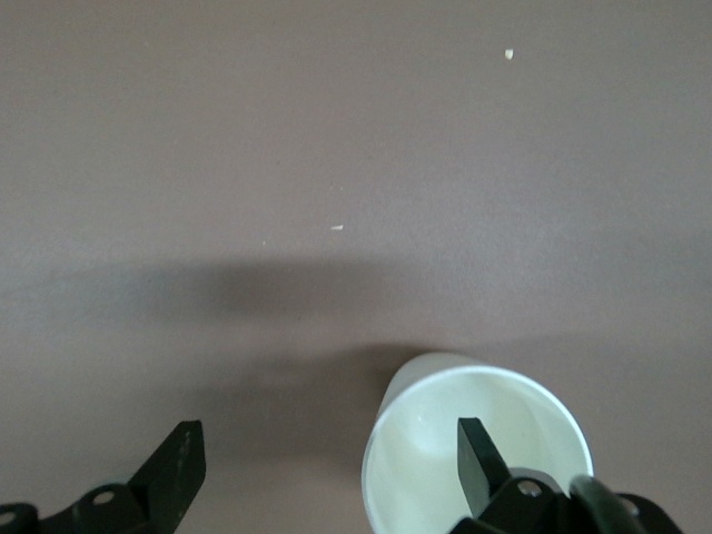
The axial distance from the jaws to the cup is 2.1 centimetres.
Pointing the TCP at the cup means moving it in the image down.
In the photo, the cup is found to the right of the gripper.
